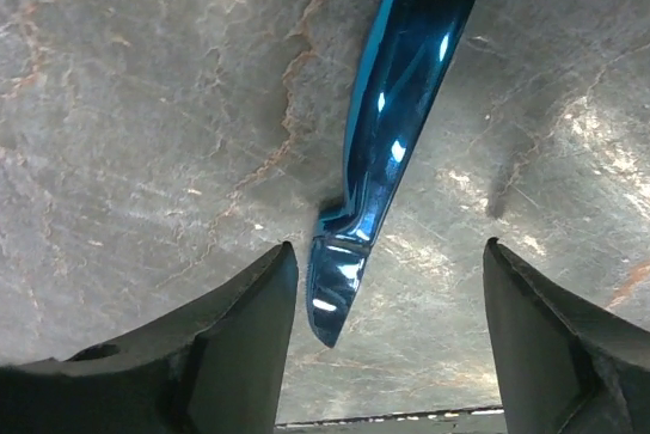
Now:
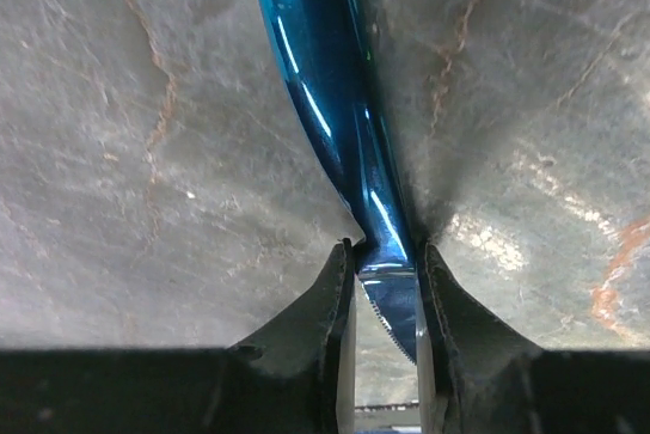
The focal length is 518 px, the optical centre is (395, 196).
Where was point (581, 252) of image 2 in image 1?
[594, 284]
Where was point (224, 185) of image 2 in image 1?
[296, 220]
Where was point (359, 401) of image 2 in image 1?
[335, 413]
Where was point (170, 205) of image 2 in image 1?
[232, 234]
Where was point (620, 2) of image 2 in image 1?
out of view
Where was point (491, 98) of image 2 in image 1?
[560, 170]
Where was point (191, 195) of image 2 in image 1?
[259, 227]
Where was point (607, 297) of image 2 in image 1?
hidden
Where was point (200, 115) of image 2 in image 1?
[304, 165]
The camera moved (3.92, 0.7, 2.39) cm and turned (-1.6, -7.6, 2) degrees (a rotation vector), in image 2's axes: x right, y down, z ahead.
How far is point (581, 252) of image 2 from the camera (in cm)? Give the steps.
Match in image 1: (594, 284)
Lens distortion: small
Without the rotation = (594, 284) rotated by (1.6, 7.6, -2) degrees = (679, 266)
Parallax in x = 679 - 581 = 98 px
Pixels from centre = 679 - 395 = 284 px
Depth = (focal length * move right - pixels from centre * move ahead) / parallax = (518 * 3.92 - 284 * 2.39) / 98 = (2030.56 - 678.76) / 98 = 1351.8 / 98 = 13.8 cm
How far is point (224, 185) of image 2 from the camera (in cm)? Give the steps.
Match in image 1: (296, 220)
Lens distortion: small
Without the rotation = (296, 220) rotated by (1.6, 7.6, -2) degrees = (367, 207)
Parallax in x = 367 - 224 = 143 px
Pixels from centre = 367 - 395 = -28 px
Depth = (focal length * move right - pixels from centre * move ahead) / parallax = (518 * 3.92 - (-28) * 2.39) / 143 = (2030.56 - (-66.92)) / 143 = 2097.48 / 143 = 14.7 cm
